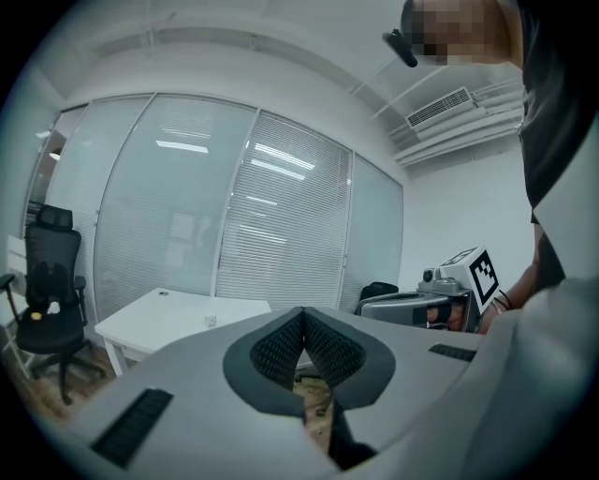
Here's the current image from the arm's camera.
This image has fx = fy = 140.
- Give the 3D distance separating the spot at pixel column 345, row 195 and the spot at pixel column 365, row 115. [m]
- I get 1.47 m.
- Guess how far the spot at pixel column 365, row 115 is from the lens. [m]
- The spot at pixel column 365, row 115 sits about 1.56 m away.
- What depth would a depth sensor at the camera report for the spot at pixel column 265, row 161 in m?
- About 1.03 m from the camera.
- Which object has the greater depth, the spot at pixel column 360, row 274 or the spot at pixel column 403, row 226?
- The more distant is the spot at pixel column 403, row 226.
